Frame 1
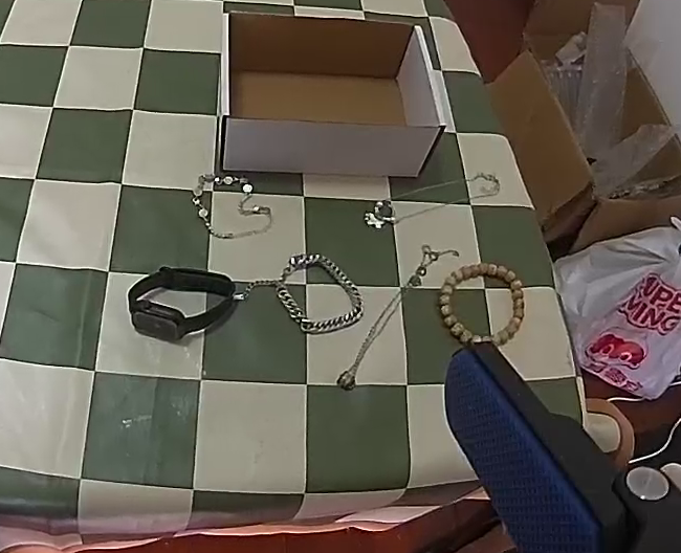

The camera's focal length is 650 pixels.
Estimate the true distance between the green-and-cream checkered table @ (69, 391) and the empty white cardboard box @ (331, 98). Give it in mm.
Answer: approximately 346 mm
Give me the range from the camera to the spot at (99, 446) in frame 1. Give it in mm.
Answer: approximately 407 mm
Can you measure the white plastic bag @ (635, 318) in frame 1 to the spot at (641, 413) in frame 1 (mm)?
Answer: approximately 215 mm
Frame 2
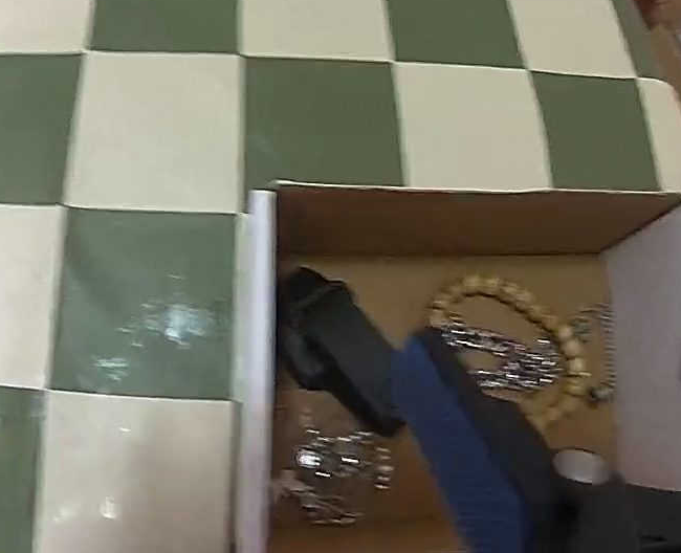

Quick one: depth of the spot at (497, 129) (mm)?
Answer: approximately 305 mm
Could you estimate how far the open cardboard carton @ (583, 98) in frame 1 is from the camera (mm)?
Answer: approximately 1085 mm
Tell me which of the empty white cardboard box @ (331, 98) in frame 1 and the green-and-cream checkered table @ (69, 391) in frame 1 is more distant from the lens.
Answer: the empty white cardboard box
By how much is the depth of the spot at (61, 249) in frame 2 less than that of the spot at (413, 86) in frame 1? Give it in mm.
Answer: 308 mm
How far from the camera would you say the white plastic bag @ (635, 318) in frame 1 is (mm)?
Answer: approximately 876 mm
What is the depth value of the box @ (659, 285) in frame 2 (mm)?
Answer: approximately 255 mm
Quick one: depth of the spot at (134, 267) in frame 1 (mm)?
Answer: approximately 469 mm
